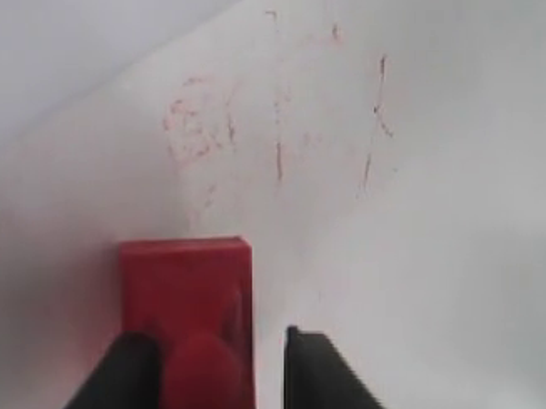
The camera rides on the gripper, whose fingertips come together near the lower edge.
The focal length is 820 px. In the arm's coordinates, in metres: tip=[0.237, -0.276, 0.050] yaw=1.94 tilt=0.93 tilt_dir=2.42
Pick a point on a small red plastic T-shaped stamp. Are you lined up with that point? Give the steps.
Small red plastic T-shaped stamp: pixel (187, 289)
Going straight down, the gripper lands at: (83, 363)
Error right in the image ≈ 0.001 m
Error up in the image ≈ 0.014 m
Image right, in the arm's axes = (cos(yaw), sin(yaw)) = (cos(1.94), sin(1.94)) = (-0.361, 0.933)
Image up, in the arm's axes = (-sin(yaw), cos(yaw)) = (-0.933, -0.361)
Move = error right × image right + error up × image up = 0.001 × (-0.361, 0.933) + 0.014 × (-0.933, -0.361) = (-0.013, -0.004) m
Target = tip + move = (0.237, -0.276) + (-0.013, -0.004) = (0.224, -0.280) m
Distance to move = √((-0.013)² + (-0.004)²) = 0.014 m
Lined up (within 0.02 m)? 0.014 < 0.02, so yes
